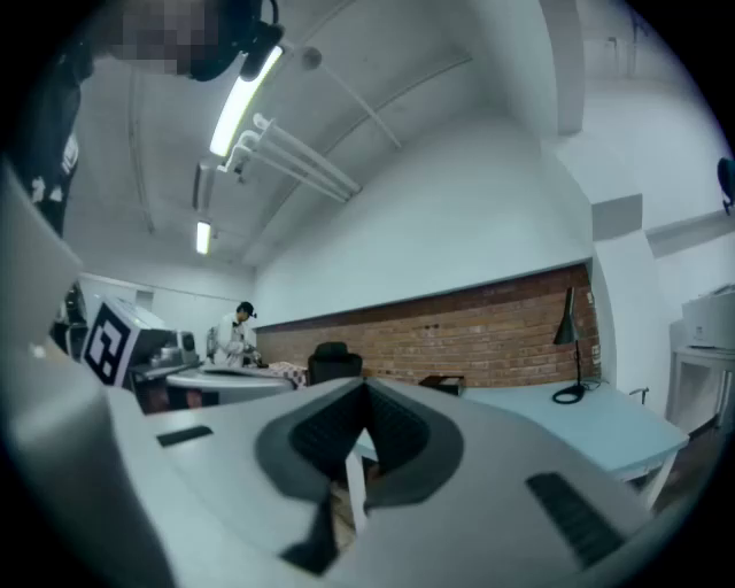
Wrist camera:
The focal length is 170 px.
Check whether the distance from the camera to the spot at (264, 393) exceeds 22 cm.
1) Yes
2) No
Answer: 2
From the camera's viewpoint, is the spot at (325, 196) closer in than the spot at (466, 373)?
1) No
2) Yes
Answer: 1
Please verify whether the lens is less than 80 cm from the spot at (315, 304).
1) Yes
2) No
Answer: 2
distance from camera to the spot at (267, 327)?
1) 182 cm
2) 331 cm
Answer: 2
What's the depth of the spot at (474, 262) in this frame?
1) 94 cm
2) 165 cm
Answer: 1
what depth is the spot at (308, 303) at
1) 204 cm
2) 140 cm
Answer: 1
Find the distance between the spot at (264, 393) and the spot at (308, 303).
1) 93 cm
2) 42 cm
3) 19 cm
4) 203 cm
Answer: 4
